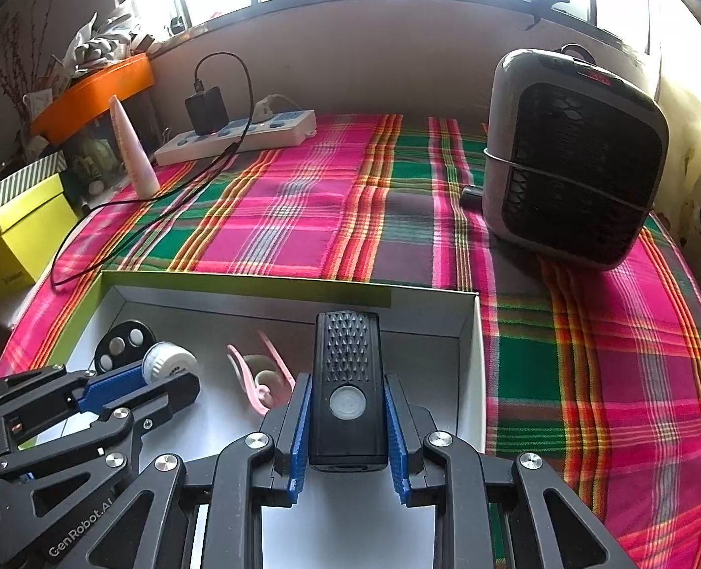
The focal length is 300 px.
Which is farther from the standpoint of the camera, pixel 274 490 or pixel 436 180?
pixel 436 180

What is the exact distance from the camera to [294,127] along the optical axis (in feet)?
1.04

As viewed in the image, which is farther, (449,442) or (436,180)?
(436,180)

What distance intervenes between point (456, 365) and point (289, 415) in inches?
3.28

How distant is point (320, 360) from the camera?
11.4cm

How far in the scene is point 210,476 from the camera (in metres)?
0.06

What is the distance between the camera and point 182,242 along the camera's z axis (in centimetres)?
22.7

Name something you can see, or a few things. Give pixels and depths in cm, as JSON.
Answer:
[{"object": "grey heater", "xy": [572, 158], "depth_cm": 12.0}]

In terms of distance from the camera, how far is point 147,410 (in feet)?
0.32

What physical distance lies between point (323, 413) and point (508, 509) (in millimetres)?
69

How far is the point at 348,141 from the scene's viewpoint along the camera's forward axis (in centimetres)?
32.7

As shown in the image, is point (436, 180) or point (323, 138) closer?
point (436, 180)

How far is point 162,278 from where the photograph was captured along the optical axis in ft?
0.51

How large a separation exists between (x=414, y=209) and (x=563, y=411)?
0.17 metres

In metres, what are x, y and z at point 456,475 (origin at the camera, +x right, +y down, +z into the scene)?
(0.027, 0.047, 0.061)

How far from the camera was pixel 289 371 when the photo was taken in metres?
0.14

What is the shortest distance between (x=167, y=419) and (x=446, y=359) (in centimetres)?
13.2

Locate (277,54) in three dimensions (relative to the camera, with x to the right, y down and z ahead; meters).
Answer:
(-0.116, -0.382, 0.381)
